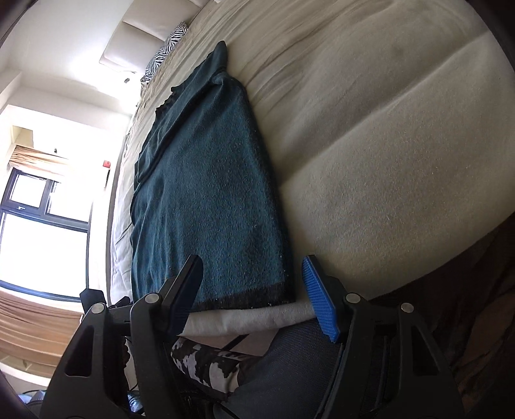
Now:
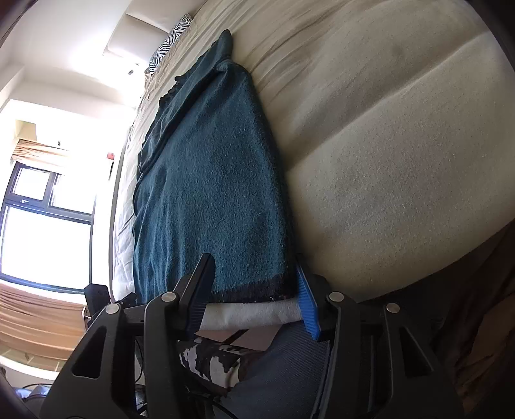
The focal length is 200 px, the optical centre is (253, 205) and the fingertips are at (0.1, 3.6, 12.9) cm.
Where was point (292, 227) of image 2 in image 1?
[287, 239]
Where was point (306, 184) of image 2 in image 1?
[298, 198]
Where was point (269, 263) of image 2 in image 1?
[266, 272]
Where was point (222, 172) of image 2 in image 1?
[219, 185]
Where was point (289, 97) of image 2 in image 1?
[282, 112]
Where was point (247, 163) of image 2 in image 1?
[243, 177]
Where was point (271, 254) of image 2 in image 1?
[268, 263]
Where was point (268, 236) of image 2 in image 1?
[263, 246]
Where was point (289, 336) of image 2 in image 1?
[286, 339]
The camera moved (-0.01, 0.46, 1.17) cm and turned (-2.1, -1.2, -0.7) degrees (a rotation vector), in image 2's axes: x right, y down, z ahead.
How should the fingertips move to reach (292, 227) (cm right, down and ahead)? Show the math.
Match in image 1: (287, 239)
Lens distortion: small
Corrected for the turn = (287, 239) rotated by (2.1, 1.2, 0.7) degrees = (291, 232)
Shift in y = 232 - 227 = 5 px, too small to triangulate
Estimated depth: about 14.6 cm
Right of the camera = (x - centre x) * depth / focal length = (292 - 253) * 14.6 / 200 = 2.8 cm
Down from the camera = (y - centre y) * depth / focal length = (227 - 205) * 14.6 / 200 = 1.6 cm
From the fingertips = (right, down, depth) - fingertips = (2.8, 1.6, 14.6) - (0.1, 3.6, 12.9) = (2.7, -2.0, 1.7) cm
Between the fingers? no
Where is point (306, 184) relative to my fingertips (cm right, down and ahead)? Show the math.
Match in image 1: (298, 198)
Lens distortion: small
Corrected for the turn = (298, 198) rotated by (2.1, 1.2, 0.7) degrees = (303, 191)
Shift in y = 191 - 184 = 7 px, too small to triangulate
Estimated depth: about 14.9 cm
Right of the camera: about 4.1 cm
Down from the camera: about -1.6 cm
From the fingertips = (right, down, depth) - fingertips = (4.1, -1.6, 14.9) - (0.1, 3.6, 12.9) = (4.0, -5.2, 2.0) cm
Between the fingers? no
